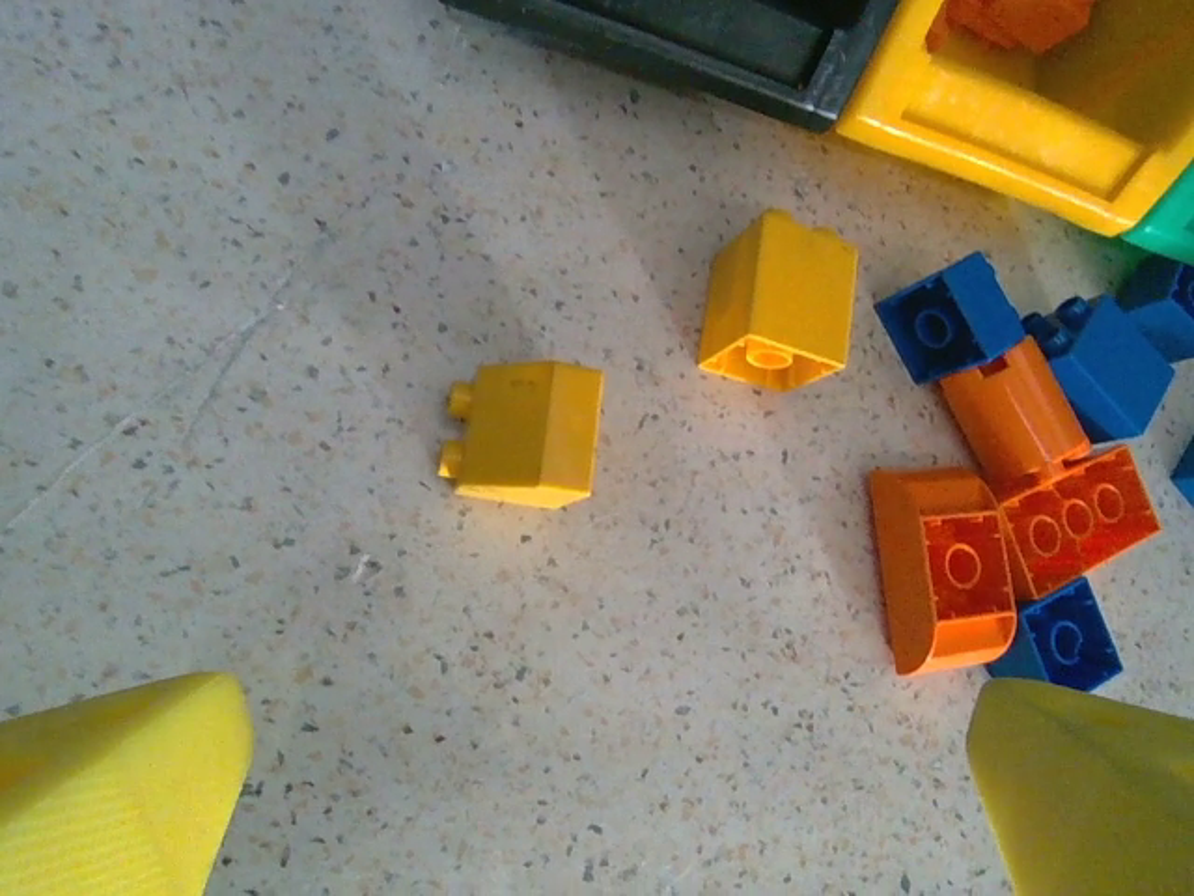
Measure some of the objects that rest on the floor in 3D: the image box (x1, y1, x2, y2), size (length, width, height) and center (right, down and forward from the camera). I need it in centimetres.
yellow toy block: [438, 362, 603, 508], [3.4, 3.3, 3.1], [-2.1, -0.2, 18.4] cm
yellow toy block: [698, 209, 856, 390], [4.0, 3.4, 3.2], [5.1, -4.1, 21.5] cm

